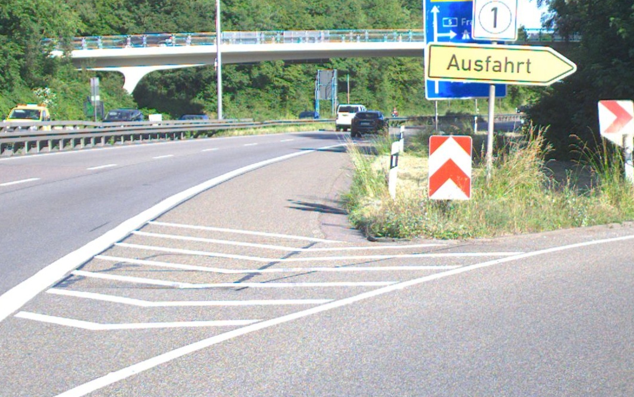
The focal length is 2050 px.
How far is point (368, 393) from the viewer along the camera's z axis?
11.6 meters

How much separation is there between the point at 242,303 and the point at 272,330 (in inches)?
72.0

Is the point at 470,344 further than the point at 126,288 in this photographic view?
No

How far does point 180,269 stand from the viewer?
1918 cm

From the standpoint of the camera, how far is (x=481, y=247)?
2278cm

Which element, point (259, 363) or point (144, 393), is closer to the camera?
point (144, 393)

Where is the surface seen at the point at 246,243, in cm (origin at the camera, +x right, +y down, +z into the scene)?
(-79, 51, 2324)

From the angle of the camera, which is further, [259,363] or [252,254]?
[252,254]

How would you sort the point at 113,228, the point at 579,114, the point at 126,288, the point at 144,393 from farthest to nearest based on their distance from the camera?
the point at 579,114 → the point at 113,228 → the point at 126,288 → the point at 144,393

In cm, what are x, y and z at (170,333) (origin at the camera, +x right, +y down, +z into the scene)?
(-101, 92, 1418)

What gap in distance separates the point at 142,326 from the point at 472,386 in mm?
3133

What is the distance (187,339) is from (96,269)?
543 centimetres

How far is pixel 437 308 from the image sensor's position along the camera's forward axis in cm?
1628

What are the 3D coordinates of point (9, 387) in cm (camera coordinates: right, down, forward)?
(-168, 103, 1125)

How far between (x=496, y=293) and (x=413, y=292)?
0.74 m

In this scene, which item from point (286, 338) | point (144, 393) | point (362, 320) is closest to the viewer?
point (144, 393)

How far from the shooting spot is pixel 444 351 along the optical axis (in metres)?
13.6

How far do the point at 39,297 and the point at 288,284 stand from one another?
248 centimetres

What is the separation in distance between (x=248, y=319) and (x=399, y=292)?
2735 mm

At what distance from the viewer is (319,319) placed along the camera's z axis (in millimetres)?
15297

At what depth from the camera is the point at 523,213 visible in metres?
24.6

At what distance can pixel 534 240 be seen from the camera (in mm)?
24007

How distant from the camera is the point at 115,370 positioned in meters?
12.1
